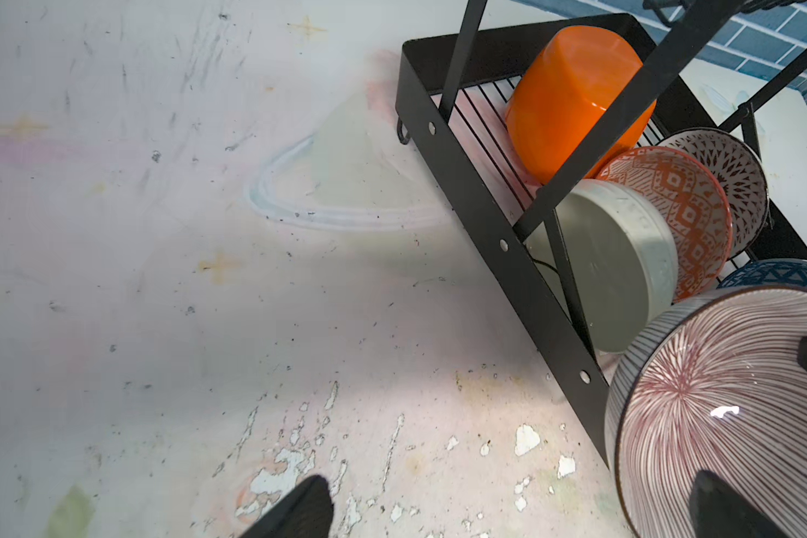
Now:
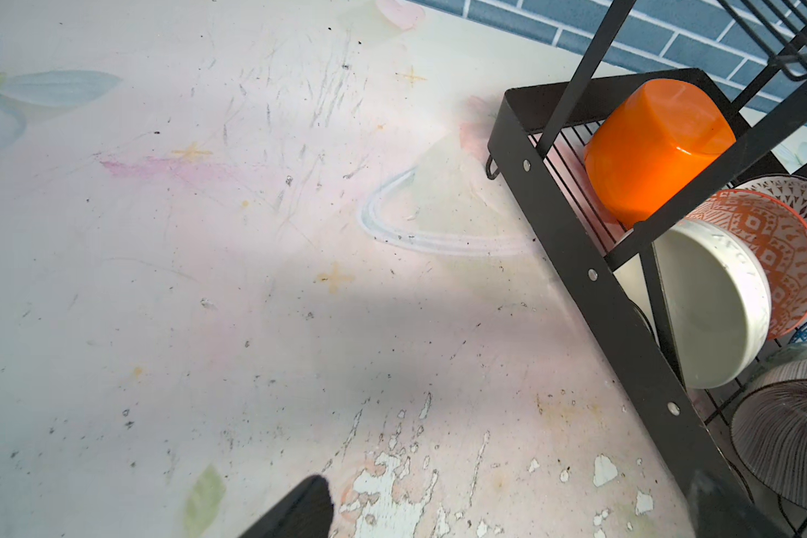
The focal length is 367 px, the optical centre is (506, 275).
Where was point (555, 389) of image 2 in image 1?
[475, 364]
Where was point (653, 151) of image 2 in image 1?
[571, 106]
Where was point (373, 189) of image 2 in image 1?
[263, 162]
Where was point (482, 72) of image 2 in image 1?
[394, 21]
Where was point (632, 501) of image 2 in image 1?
[554, 465]
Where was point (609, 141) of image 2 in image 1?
[530, 96]
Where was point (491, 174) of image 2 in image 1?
[404, 139]
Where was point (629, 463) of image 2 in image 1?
[552, 429]
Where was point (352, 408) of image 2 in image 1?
[245, 406]
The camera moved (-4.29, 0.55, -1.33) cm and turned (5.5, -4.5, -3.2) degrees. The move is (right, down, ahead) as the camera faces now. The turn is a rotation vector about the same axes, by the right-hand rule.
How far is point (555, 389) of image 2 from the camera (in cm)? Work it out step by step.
Same point in image 1: (475, 364)
Lens distortion: small, but non-square pixels can throw off triangulation
Estimated depth ≈ 27.8 cm
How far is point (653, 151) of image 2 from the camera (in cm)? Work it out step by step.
Same point in image 1: (571, 106)
Lens distortion: small, but non-square pixels can throw off triangulation
Estimated depth ≈ 27.2 cm
